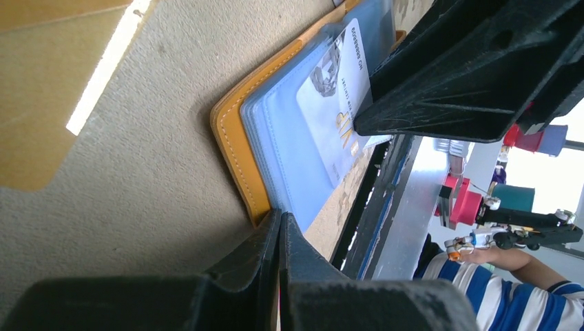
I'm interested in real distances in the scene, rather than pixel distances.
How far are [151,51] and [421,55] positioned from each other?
0.14 metres

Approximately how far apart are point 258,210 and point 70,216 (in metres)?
0.07

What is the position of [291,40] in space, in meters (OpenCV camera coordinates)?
(-0.002, -0.057, 0.132)

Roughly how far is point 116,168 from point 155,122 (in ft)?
0.06

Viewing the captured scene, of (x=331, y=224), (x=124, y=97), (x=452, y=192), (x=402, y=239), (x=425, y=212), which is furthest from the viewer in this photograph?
(x=452, y=192)

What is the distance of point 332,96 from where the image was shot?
147 mm

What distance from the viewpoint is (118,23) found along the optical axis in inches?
2.89

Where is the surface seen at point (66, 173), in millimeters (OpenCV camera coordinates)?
(-58, 1, 73)

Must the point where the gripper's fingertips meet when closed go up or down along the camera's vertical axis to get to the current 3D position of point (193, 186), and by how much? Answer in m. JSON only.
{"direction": "up", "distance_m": 0.018}

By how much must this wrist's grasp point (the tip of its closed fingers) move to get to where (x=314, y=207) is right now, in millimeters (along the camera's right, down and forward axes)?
(18, -2, 19)

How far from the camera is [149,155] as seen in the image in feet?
0.30

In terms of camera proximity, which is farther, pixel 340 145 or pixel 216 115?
pixel 340 145

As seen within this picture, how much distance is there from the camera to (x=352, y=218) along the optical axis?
277 mm

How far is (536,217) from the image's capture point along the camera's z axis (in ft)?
2.90

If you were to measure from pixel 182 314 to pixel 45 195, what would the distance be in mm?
64

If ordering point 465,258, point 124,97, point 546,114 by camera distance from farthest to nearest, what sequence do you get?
1. point 465,258
2. point 546,114
3. point 124,97

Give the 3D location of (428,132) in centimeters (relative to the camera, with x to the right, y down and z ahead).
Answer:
(7.7, -2.1, 17.3)

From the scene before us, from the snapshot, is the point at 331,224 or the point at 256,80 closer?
the point at 256,80

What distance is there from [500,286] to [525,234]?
185 millimetres

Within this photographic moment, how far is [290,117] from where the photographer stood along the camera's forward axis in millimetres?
124

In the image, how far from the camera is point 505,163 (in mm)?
2487

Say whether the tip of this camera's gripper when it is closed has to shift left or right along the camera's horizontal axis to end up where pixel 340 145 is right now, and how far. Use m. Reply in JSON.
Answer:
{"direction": "right", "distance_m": 0.033}

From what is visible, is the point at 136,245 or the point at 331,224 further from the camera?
the point at 331,224

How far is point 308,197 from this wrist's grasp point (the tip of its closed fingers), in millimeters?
19

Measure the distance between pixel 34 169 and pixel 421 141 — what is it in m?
0.39

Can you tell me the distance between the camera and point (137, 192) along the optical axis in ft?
0.30

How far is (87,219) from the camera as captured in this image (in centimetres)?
8.0
